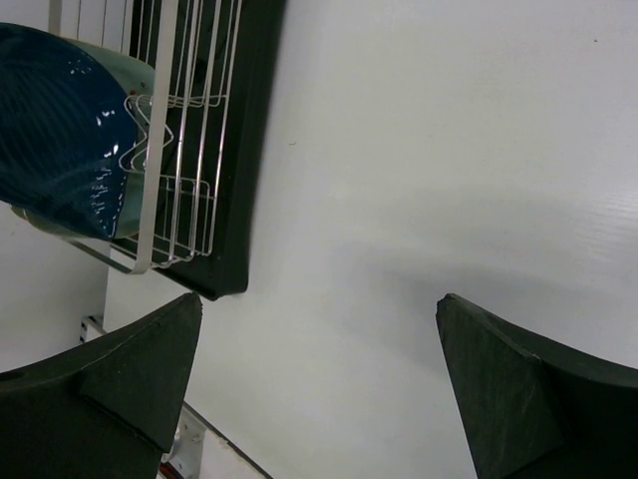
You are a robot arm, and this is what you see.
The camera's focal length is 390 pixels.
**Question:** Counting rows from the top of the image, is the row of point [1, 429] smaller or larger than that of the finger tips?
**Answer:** larger

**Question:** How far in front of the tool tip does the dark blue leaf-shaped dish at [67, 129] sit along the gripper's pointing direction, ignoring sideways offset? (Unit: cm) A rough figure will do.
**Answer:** 26

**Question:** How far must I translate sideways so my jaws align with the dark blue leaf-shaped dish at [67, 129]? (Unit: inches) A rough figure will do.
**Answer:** left 10

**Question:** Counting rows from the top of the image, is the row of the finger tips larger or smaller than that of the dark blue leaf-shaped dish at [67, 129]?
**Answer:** larger

